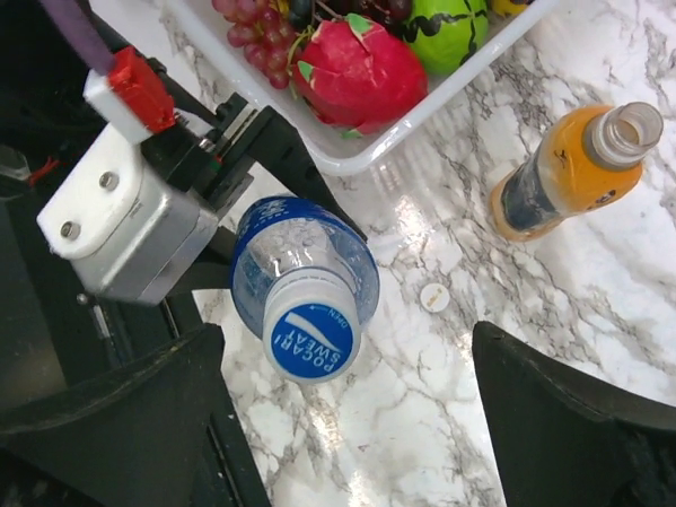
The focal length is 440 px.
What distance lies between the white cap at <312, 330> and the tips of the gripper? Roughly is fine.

About 2 centimeters.

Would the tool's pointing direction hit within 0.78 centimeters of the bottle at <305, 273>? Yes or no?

No.

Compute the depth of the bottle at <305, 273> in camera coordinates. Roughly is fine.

15 centimeters from the camera.

